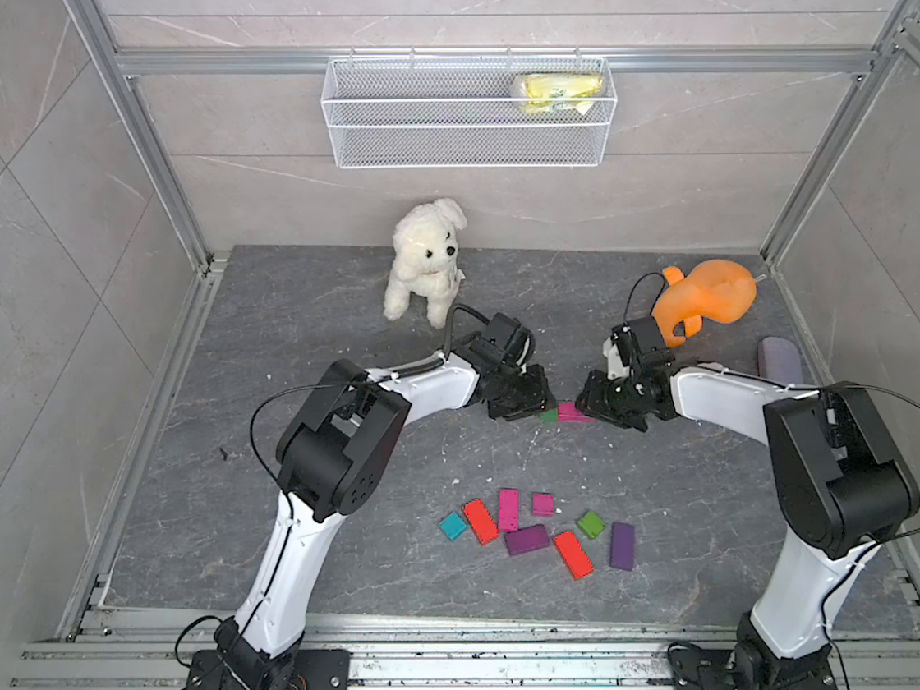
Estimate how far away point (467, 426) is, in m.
0.98
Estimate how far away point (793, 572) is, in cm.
58.3
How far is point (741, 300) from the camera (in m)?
1.08
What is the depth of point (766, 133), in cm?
106.1
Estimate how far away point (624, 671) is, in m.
0.76
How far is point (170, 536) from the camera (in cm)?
87.9
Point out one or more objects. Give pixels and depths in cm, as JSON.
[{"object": "purple block", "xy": [622, 540], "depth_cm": 87.0}, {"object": "red block", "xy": [485, 528], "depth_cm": 87.1}, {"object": "upright magenta block", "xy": [508, 499], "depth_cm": 88.8}, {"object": "purple block flat", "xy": [532, 535], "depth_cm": 87.1}, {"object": "white plush dog", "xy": [426, 247], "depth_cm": 98.2}, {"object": "teal cube block", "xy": [453, 526], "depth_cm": 86.9}]
